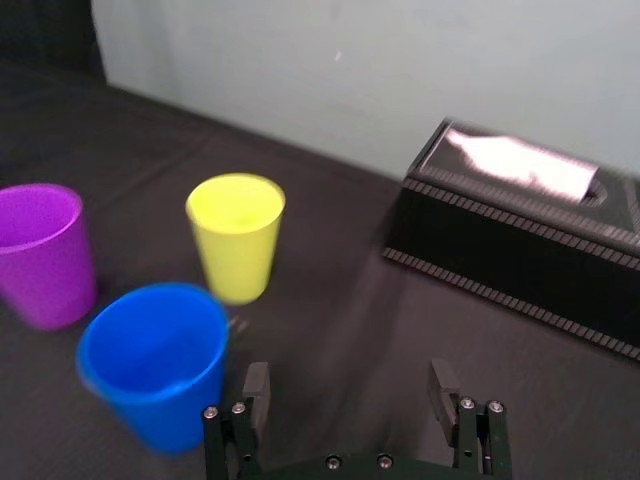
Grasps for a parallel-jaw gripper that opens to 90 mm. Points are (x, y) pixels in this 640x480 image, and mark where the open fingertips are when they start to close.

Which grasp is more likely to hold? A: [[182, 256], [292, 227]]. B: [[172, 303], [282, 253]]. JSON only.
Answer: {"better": "A", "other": "finger_hits_object"}

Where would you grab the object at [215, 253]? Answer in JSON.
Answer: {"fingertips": [[177, 236], [294, 233]]}

